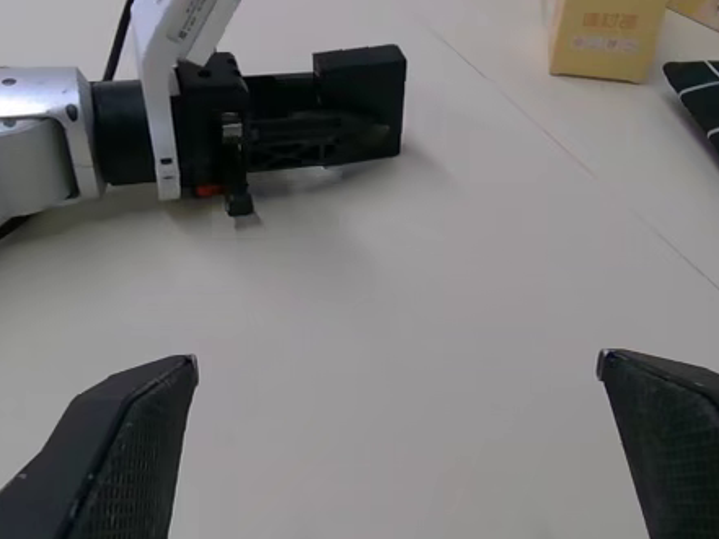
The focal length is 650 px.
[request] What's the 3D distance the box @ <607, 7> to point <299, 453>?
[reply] 33.4 centimetres
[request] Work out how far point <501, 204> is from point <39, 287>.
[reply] 22.3 centimetres
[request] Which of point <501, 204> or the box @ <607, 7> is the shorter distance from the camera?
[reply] Point <501, 204>
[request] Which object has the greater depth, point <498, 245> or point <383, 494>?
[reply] Point <498, 245>
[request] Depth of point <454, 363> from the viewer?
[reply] 25.1 centimetres
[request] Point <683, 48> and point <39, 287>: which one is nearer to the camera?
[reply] Point <39, 287>
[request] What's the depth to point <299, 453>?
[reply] 21.9 centimetres
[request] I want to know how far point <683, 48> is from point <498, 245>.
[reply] 27.5 centimetres
